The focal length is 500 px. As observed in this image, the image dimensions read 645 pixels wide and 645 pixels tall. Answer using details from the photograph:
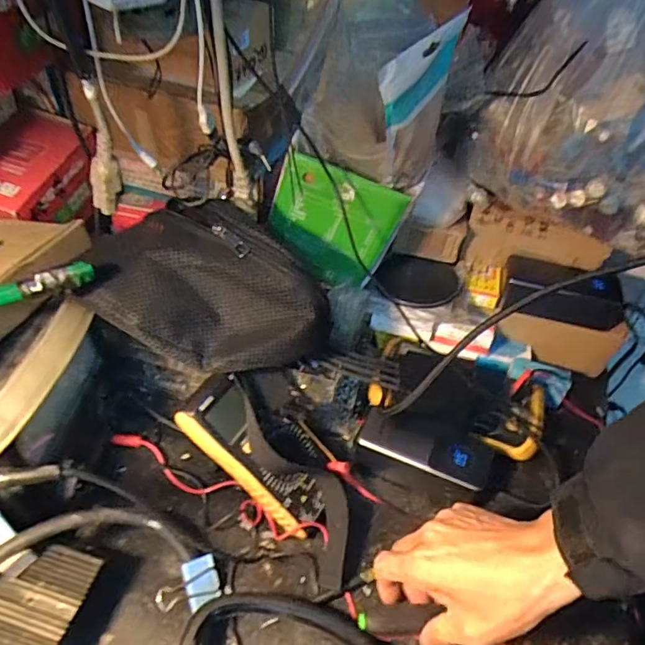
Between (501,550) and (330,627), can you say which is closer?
(501,550)

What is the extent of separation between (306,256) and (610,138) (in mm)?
297

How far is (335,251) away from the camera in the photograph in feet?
1.751

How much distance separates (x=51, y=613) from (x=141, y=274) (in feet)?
0.875

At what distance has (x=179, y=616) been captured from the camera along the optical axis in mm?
430

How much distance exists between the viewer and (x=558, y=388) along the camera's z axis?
1.887 feet

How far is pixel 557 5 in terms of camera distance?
15.30 inches

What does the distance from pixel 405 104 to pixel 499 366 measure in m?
0.349

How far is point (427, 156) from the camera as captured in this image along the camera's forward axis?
46.6cm

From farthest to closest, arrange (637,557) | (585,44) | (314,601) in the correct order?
(314,601)
(585,44)
(637,557)

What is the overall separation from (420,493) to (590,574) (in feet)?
0.699

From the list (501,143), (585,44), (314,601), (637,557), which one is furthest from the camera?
(501,143)

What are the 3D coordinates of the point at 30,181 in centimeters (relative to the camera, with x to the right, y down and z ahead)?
(-29.1, -14.1, 49.8)

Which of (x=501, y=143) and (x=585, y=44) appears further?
(x=501, y=143)

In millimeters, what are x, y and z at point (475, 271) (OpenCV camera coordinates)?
(194, -64, 633)

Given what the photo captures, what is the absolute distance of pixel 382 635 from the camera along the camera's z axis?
0.406 meters

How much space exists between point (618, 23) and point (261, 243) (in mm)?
330

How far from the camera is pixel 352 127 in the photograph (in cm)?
42.3

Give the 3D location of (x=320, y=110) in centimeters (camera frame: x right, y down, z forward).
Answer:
(-0.2, -17.4, 40.9)

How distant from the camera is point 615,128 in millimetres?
393

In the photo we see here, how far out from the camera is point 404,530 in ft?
1.592

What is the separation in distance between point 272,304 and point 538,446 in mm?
316

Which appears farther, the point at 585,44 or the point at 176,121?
the point at 176,121
